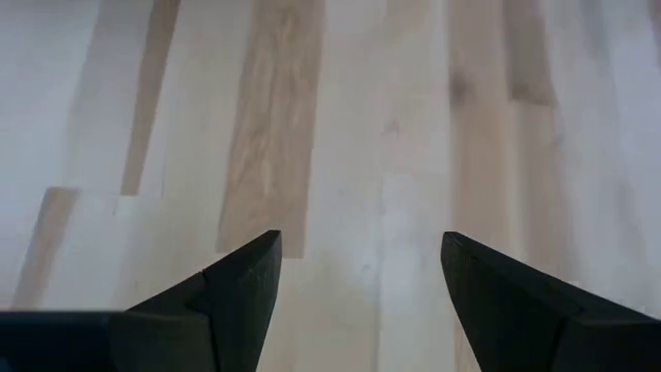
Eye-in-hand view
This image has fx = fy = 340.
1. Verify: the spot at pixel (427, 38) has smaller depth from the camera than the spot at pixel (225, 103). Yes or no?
No
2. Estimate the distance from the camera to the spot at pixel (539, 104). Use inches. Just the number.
9.1
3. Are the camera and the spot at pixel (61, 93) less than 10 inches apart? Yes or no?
Yes
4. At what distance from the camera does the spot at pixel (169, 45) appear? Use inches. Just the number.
7.9
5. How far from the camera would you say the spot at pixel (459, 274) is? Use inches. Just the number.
3.7
